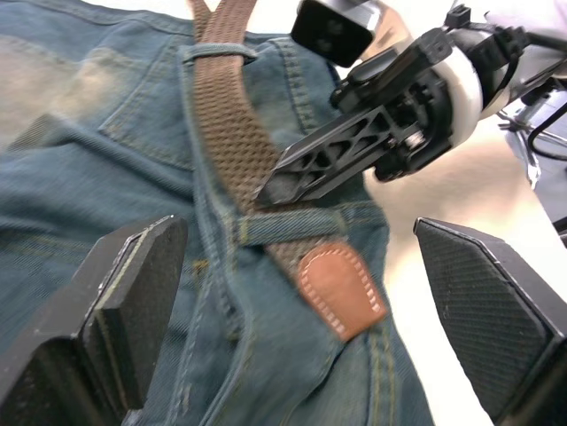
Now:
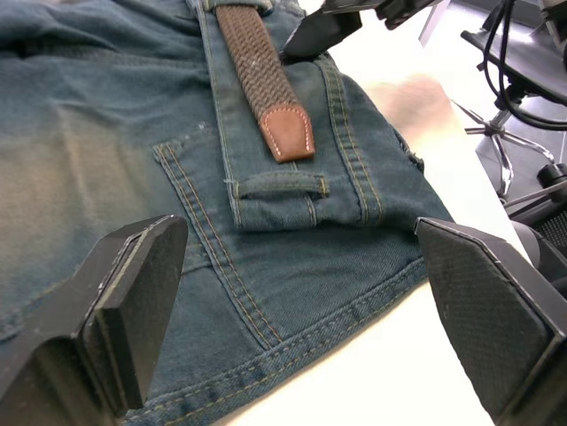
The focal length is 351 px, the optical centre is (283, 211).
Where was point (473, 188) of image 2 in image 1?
hidden
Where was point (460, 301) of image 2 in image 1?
on the gripper
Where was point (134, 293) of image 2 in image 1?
on the gripper
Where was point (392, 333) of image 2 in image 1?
out of view
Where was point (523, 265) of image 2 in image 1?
on the gripper
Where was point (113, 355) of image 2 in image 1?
on the gripper
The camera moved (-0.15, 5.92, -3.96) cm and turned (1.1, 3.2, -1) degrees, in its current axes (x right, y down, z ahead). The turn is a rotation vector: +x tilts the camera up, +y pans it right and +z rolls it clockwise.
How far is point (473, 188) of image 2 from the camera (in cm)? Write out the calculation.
Same point in image 1: hidden, so can't triangulate
Depth ≈ 25.4 cm
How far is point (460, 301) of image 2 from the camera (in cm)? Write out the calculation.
Same point in image 1: it moves with the camera, so can't triangulate
Depth ≈ 8.0 cm
